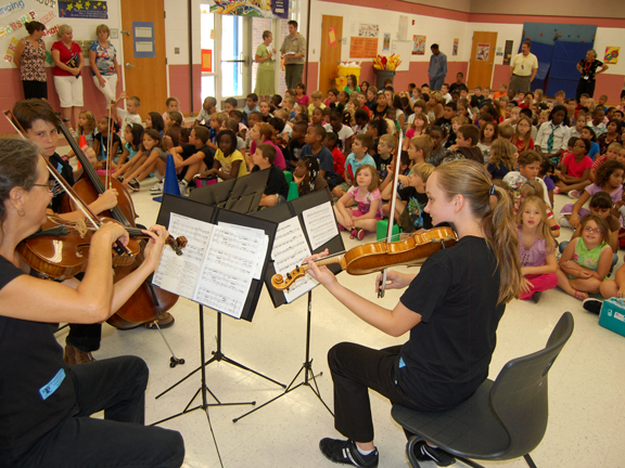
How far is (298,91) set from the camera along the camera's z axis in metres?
9.24

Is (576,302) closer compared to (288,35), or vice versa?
(576,302)

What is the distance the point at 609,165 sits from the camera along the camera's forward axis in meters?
4.96

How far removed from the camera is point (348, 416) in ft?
7.00

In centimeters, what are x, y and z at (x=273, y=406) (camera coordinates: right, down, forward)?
(-20, 90, 262)

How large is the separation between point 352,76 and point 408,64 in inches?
218

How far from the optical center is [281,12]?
11373 millimetres

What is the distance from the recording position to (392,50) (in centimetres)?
1488

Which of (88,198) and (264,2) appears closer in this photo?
(88,198)

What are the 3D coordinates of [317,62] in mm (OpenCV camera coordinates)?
(122, -4305, 12590)

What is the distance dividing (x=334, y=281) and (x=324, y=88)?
465 inches

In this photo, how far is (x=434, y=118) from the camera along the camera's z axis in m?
8.15

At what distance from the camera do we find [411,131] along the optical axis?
7197mm

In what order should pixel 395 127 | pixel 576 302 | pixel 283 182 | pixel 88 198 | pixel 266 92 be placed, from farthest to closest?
pixel 266 92, pixel 395 127, pixel 283 182, pixel 576 302, pixel 88 198

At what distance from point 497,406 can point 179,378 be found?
1.78 metres

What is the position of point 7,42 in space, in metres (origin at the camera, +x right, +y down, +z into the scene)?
(-4.29, -2.69, 6.99)

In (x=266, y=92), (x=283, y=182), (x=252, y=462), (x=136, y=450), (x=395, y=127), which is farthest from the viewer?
(x=266, y=92)

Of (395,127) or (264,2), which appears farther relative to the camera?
(264,2)

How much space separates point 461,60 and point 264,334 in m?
17.3

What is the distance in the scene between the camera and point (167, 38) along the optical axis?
9330mm

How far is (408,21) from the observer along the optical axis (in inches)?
600

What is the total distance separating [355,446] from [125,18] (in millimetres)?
8539

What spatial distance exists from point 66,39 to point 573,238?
24.1ft
